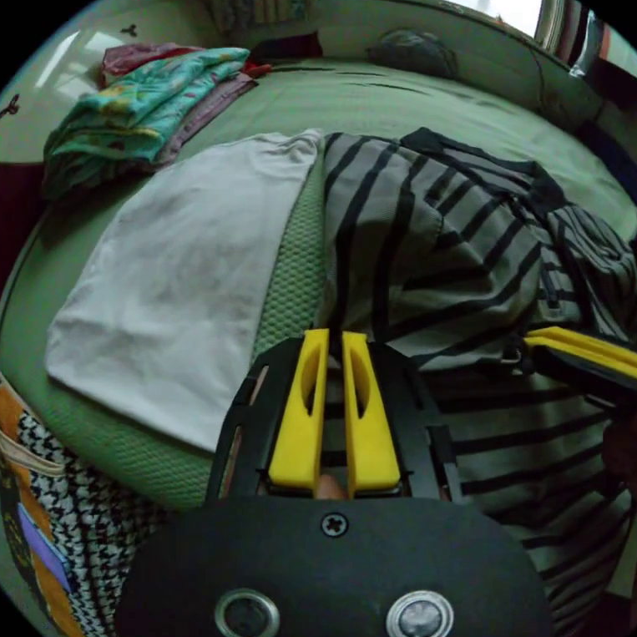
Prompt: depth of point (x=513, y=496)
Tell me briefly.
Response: Looking through the camera, point (x=513, y=496) is about 13.1 cm away.

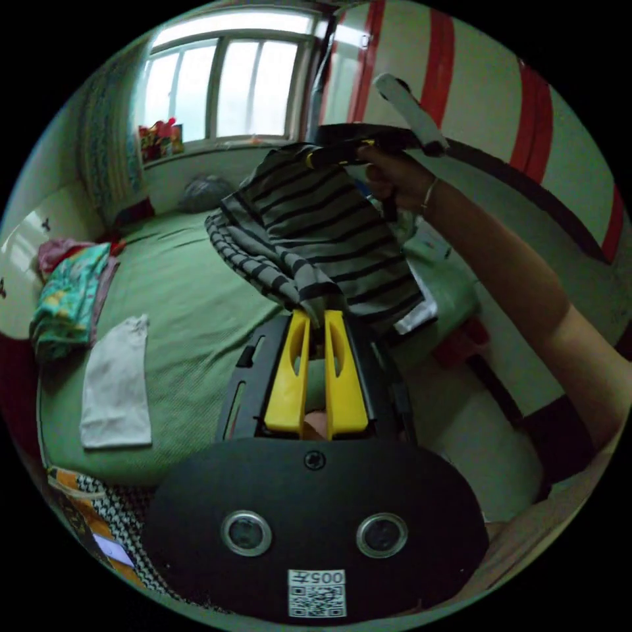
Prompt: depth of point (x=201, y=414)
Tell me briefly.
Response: Looking through the camera, point (x=201, y=414) is about 36.9 cm away.

